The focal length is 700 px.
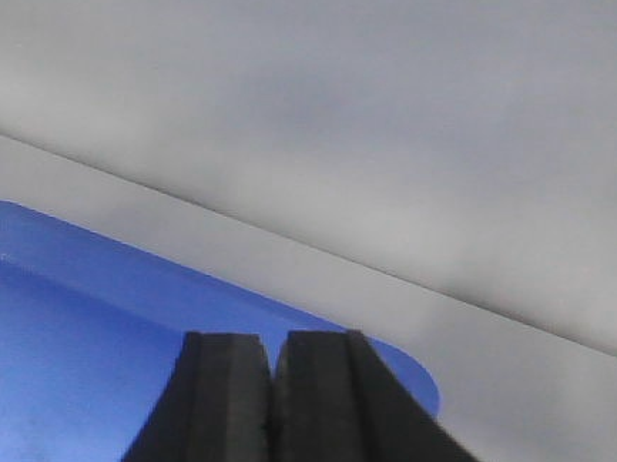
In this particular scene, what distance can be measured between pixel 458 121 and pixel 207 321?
0.212 metres

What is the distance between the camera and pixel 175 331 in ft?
1.351

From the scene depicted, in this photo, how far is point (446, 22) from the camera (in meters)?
0.451

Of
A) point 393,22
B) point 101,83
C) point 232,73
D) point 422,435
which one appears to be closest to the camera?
point 422,435

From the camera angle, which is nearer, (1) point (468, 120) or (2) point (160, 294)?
(2) point (160, 294)

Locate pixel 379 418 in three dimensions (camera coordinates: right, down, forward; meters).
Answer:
(0.009, 0.024, 0.091)

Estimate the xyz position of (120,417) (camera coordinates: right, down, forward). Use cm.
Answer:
(-9.2, 9.1, 34.5)

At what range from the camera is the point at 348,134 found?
1.663ft

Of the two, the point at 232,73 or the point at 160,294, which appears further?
the point at 232,73

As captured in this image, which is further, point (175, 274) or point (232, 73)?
point (232, 73)

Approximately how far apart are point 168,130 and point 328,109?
143mm

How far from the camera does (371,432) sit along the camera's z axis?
3.54 inches

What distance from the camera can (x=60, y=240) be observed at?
1.421 ft

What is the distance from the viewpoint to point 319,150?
20.52 inches

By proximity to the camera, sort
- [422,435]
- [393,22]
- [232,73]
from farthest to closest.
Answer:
[232,73] → [393,22] → [422,435]

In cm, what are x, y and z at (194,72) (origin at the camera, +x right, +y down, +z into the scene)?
(-8.9, -12.4, 53.8)

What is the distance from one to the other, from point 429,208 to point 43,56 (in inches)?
13.88

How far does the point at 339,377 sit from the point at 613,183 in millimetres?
398

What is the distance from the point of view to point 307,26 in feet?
1.603

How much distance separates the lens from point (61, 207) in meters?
0.530

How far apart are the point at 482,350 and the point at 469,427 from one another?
0.075 metres

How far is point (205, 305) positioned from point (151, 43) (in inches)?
9.60

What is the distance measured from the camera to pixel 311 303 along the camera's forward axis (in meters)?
0.471
